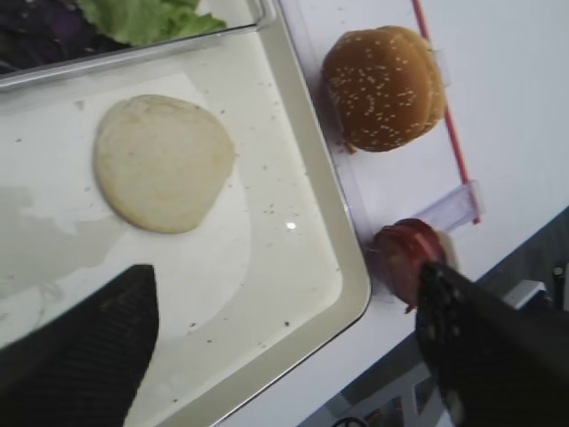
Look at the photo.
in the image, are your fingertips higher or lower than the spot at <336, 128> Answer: Lower
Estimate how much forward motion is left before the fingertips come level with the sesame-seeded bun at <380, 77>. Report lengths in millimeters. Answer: 197 millimeters
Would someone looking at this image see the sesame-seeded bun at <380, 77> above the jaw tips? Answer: Yep
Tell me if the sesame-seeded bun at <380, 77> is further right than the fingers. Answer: Yep
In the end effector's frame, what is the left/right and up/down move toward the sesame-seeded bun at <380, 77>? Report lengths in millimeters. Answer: 64 millimeters to the right, 35 millimeters up
